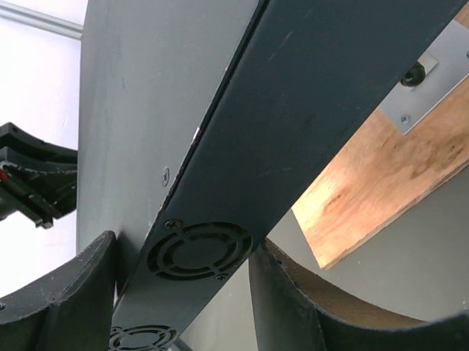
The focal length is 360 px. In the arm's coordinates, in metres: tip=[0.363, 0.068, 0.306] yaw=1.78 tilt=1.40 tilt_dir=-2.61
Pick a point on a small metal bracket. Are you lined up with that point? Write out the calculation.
Small metal bracket: pixel (457, 51)
Where the gripper would land if it went straight down: (186, 238)
Gap right in the picture: about 0.021 m
Gap up in the picture: about 0.194 m
Picture right, in the arm's axes = (cos(yaw), sin(yaw)) = (cos(1.78), sin(1.78)) = (-0.208, 0.978)
Picture up, in the arm's axes = (-sin(yaw), cos(yaw)) = (-0.978, -0.208)
Move = gap right * picture right + gap up * picture up = 0.021 * (-0.208, 0.978) + 0.194 * (-0.978, -0.208) = (-0.194, -0.020) m
Goal = tip + move = (0.363, 0.068) + (-0.194, -0.020) = (0.169, 0.048) m
Distance to move = sqrt((-0.194)^2 + (-0.020)^2) = 0.195 m
Lined up (within 0.02 m)? 0.195 >= 0.02, so no
